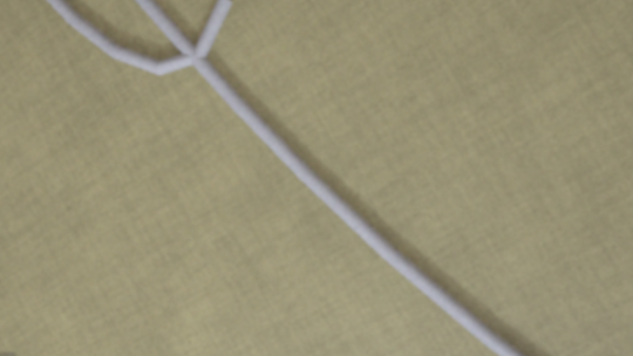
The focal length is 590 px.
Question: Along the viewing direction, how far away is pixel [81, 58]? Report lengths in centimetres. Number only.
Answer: 21.3

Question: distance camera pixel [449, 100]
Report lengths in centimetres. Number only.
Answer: 19.5

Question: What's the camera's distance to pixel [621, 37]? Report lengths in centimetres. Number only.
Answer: 18.8

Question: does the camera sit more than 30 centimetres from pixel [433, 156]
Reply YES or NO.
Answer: NO

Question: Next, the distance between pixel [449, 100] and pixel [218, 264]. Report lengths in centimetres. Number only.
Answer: 9.6

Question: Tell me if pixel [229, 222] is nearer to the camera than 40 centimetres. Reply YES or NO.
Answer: YES

